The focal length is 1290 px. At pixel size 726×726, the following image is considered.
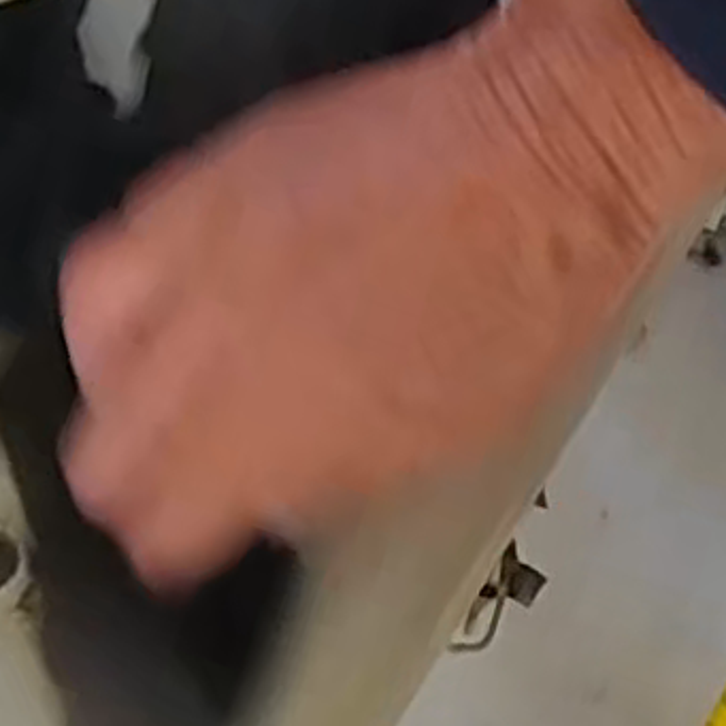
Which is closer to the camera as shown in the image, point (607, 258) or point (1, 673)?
point (607, 258)

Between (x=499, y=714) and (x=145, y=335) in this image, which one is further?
(x=499, y=714)

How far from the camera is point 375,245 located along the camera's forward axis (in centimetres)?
24.6

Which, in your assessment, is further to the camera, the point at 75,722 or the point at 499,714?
the point at 499,714

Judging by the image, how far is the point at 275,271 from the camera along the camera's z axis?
25.0 centimetres

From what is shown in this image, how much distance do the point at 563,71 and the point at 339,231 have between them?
53mm

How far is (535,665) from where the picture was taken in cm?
109.9

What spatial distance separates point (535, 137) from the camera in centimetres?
24.7

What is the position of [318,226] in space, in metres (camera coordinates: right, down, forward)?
(-0.009, -0.026, 0.249)

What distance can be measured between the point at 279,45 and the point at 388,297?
0.088m

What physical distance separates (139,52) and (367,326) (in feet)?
0.385

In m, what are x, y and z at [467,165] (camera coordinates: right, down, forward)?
(0.020, -0.038, 0.248)

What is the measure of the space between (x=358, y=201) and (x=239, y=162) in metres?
0.041

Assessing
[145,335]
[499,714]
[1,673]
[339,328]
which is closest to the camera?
[339,328]

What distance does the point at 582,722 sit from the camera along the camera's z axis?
1085mm

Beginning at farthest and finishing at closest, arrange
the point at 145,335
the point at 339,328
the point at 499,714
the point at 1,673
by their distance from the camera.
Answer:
the point at 499,714
the point at 1,673
the point at 145,335
the point at 339,328

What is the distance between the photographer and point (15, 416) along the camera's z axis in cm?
31.4

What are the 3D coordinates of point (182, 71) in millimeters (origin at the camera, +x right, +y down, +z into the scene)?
(-44, -71, 317)

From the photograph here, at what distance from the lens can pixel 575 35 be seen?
247 millimetres

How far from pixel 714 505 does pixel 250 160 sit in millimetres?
927

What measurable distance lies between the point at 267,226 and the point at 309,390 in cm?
3.4

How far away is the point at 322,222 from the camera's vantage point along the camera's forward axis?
250 mm

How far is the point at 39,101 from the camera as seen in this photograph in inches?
13.57
